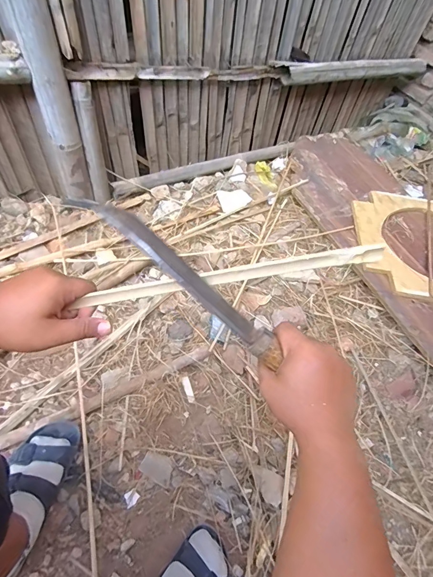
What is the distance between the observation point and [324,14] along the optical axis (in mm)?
1042

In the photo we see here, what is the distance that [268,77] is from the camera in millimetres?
1102

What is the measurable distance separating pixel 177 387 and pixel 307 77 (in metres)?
1.057

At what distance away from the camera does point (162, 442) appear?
75.1cm

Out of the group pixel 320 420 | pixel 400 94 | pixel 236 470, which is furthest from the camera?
pixel 400 94

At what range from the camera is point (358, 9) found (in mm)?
1084

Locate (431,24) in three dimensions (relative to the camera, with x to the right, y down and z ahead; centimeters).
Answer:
(84.4, -103.9, 133.7)

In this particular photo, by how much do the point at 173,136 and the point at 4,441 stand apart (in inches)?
37.25

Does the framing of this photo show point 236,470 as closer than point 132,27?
Yes

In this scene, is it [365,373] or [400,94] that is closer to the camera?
[365,373]

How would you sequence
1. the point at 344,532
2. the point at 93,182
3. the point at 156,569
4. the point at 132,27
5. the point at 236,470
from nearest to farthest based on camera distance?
the point at 344,532
the point at 156,569
the point at 236,470
the point at 132,27
the point at 93,182

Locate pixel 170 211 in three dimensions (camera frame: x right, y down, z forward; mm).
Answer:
(-149, -246, 1087)

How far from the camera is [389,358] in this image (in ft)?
3.007

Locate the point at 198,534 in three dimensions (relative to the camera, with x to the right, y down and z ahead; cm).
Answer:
(-3.4, 46.5, 64.3)

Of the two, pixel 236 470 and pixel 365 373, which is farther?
pixel 365 373

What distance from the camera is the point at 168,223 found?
106.8 centimetres

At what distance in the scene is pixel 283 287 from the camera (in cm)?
100.4

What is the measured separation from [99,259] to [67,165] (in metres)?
0.271

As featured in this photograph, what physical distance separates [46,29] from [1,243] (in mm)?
535

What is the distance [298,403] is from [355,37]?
1.341m

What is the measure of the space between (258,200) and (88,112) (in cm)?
58.4

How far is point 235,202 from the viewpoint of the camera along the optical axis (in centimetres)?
115.7

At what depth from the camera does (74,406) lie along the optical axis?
74.3 cm
